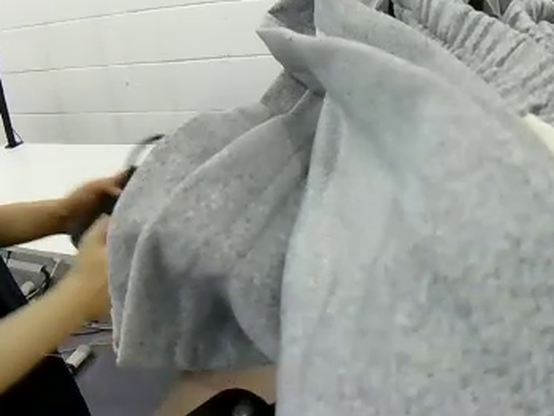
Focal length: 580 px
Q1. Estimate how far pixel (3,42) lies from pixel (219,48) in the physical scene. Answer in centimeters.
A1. 97

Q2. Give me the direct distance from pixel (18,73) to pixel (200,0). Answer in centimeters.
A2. 91

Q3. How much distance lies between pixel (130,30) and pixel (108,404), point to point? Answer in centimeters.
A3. 130

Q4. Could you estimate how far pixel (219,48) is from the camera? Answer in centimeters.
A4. 176

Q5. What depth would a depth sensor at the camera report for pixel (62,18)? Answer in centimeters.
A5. 191

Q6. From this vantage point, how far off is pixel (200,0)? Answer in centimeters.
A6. 171

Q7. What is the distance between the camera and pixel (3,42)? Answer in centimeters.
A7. 206

